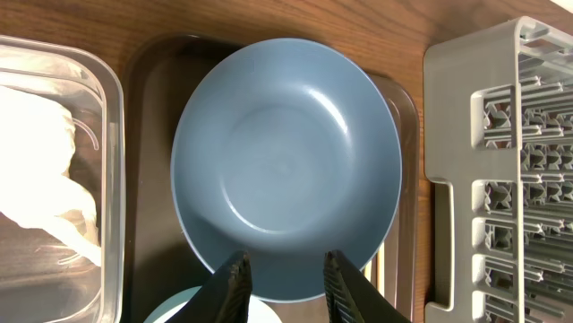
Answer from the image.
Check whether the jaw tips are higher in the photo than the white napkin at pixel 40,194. no
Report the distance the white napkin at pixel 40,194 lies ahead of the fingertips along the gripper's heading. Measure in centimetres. 7.4 centimetres
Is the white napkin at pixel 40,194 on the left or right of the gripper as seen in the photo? left
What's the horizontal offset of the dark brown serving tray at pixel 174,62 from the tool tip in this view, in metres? left: 0.090 metres
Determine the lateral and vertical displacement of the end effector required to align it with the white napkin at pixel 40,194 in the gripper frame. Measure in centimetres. left: 14.7 centimetres, then down: 2.0 centimetres
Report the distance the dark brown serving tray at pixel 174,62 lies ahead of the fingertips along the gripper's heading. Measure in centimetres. 16.8 centimetres
